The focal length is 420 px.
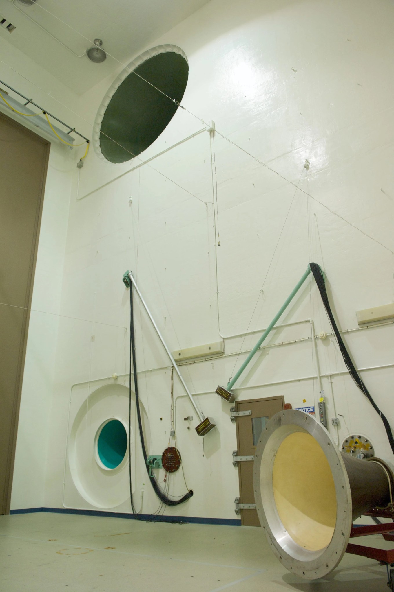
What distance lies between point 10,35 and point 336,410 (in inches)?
407

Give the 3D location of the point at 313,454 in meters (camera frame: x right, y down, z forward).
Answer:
(0.85, 1.15, 3.04)

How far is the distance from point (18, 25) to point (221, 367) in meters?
8.81

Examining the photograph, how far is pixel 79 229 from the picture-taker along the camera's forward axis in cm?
960

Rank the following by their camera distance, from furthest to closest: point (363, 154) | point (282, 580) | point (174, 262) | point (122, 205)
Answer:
point (122, 205)
point (174, 262)
point (363, 154)
point (282, 580)

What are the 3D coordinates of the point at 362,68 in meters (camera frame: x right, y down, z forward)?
(2.41, -3.31, 6.05)

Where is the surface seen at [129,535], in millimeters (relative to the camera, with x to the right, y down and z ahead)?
(-800, 2823, 4910)

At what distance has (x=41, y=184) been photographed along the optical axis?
9.62 metres

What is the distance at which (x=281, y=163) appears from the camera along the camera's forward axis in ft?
21.5

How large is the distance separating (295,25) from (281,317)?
503 cm

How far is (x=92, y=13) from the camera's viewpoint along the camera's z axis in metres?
9.02

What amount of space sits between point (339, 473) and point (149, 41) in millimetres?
10001

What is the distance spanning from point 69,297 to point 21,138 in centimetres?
378

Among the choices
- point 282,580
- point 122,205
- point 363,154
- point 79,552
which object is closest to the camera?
point 282,580

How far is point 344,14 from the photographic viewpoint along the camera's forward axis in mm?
6465

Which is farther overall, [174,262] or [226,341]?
[174,262]

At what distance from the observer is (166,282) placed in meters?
7.42

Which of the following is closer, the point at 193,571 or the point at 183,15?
the point at 193,571

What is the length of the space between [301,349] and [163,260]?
126 inches

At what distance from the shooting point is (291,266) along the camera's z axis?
597 centimetres

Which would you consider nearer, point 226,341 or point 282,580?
point 282,580

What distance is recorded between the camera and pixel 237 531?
4.96 meters

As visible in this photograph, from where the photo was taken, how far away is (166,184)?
809 cm
